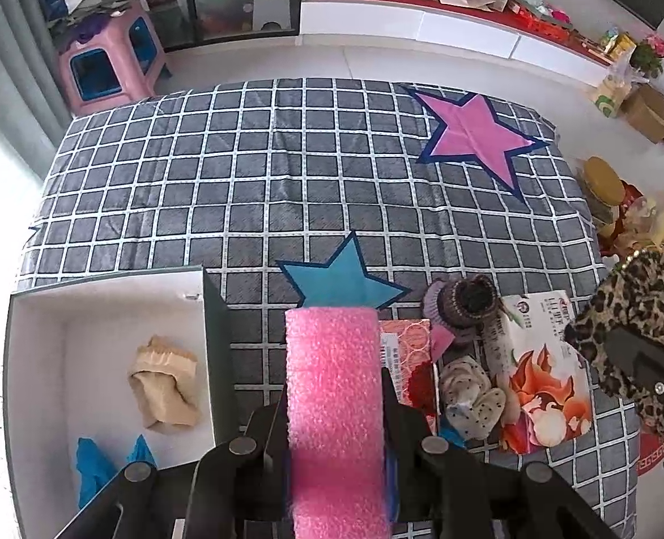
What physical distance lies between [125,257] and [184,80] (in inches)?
49.61

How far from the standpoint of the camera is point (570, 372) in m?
0.263

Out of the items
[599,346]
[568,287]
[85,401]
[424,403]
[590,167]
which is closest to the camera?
[599,346]

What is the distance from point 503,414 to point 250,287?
27.7 centimetres

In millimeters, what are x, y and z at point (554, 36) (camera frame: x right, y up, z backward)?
(1195, 1303, -1287)

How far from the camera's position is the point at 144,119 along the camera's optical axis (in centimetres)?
41.0

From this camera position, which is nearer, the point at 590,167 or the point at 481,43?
the point at 590,167

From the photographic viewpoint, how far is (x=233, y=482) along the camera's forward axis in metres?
0.062

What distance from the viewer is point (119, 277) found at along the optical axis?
0.768 ft

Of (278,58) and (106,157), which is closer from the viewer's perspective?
(106,157)

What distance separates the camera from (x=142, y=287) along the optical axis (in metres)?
0.255

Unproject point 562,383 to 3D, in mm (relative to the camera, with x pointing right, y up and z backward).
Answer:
(215, -102, -258)

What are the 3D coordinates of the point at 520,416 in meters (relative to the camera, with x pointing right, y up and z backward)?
(0.169, -0.129, -0.257)

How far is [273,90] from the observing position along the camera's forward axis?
0.437 meters

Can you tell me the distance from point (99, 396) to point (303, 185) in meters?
0.317

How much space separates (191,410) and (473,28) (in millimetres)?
1843

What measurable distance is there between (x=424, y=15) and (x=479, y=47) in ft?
1.248

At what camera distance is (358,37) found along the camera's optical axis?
1.367 metres

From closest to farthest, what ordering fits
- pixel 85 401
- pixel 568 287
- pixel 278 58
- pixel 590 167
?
pixel 85 401 < pixel 568 287 < pixel 590 167 < pixel 278 58

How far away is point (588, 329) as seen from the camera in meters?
0.126

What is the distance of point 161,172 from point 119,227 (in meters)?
0.085

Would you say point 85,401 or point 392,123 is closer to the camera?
point 85,401

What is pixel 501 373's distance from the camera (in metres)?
0.293
